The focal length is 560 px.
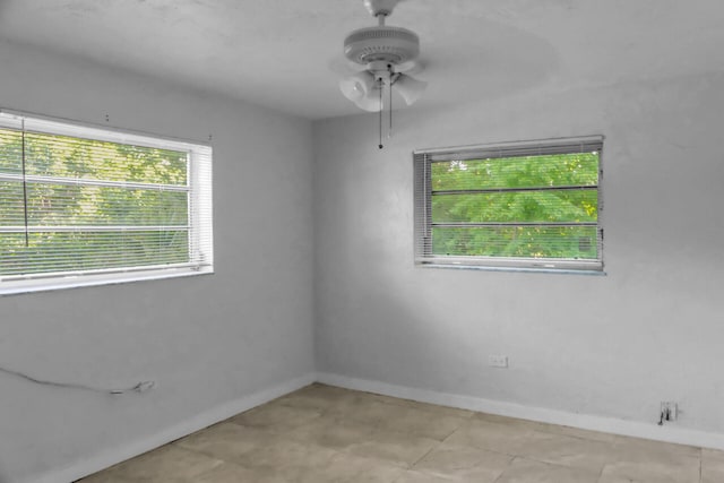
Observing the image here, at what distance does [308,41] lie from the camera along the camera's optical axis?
2.71 m

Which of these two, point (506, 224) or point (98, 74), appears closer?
point (98, 74)

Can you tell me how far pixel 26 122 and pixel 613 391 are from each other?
3.78m

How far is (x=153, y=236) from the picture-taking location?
353 centimetres

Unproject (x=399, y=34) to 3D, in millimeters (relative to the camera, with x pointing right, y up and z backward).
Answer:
(150, 821, -2223)

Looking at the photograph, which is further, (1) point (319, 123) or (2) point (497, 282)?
(1) point (319, 123)

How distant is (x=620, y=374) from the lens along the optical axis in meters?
3.61

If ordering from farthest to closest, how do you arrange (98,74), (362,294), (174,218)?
(362,294)
(174,218)
(98,74)

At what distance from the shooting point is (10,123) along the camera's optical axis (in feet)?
9.18

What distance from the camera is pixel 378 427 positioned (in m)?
3.80

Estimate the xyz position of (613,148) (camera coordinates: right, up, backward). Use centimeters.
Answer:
(161, 59, -358)

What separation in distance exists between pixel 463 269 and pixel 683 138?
64.4 inches

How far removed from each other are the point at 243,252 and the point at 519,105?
2212 millimetres

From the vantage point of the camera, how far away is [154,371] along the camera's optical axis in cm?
344

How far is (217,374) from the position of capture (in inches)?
153

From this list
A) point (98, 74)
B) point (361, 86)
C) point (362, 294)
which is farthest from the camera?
point (362, 294)

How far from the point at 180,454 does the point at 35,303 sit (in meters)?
1.23

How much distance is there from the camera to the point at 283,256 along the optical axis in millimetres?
4465

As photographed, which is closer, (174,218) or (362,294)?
(174,218)

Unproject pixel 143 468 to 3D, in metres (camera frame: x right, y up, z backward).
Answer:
(-1.23, -1.28, -3.15)

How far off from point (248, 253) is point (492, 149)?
1930mm

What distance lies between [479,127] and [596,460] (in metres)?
2.28

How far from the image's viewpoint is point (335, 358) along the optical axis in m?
4.73
